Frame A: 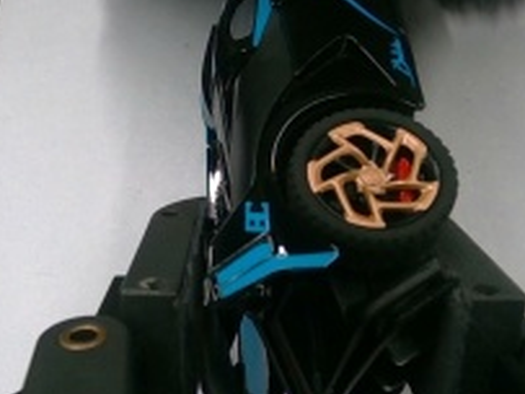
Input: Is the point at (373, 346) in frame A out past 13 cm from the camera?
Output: No.
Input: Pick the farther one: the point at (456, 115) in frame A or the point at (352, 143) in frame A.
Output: point at (456, 115) in frame A
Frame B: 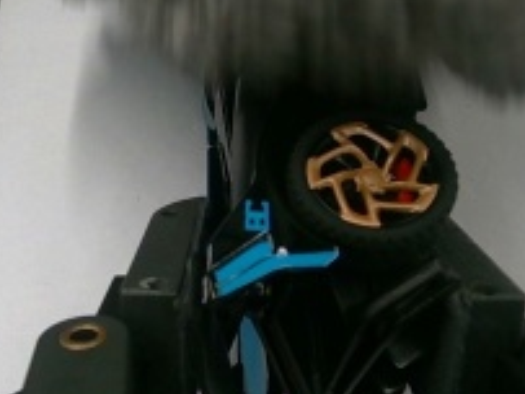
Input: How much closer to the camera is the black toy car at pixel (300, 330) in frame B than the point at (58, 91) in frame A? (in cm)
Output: 9.4
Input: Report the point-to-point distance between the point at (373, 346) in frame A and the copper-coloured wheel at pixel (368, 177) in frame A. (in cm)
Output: 2.1
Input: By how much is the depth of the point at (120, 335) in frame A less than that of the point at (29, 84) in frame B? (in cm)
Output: 11.3
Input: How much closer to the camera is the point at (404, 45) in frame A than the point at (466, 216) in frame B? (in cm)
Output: 6.0
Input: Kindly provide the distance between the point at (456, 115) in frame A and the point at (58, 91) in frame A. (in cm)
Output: 12.1
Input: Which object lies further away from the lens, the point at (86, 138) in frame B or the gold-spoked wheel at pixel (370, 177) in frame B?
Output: point at (86, 138) in frame B
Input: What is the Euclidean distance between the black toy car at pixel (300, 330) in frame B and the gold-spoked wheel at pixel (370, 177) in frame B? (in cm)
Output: 2.4
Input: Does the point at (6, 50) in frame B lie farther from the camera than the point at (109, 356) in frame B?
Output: Yes.
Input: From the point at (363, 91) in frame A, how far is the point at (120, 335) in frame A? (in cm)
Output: 4.5
